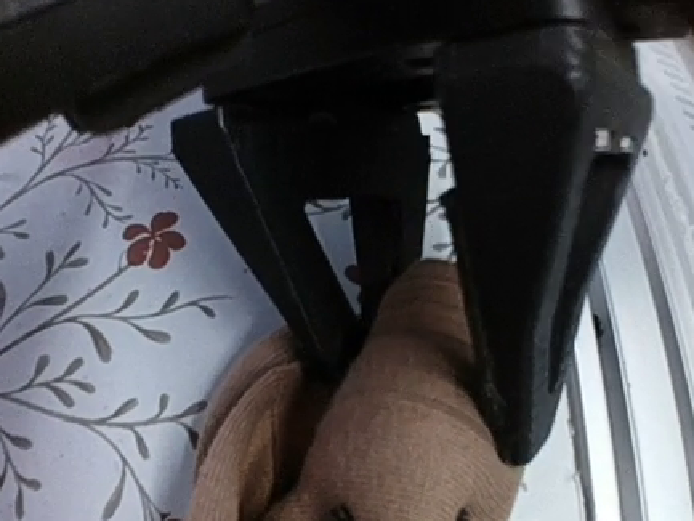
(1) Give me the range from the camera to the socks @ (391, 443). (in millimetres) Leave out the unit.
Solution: 87
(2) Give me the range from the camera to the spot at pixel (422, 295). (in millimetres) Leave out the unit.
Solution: 110
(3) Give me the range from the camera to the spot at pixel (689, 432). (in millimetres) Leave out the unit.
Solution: 145
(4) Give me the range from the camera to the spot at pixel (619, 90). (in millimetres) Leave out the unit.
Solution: 65
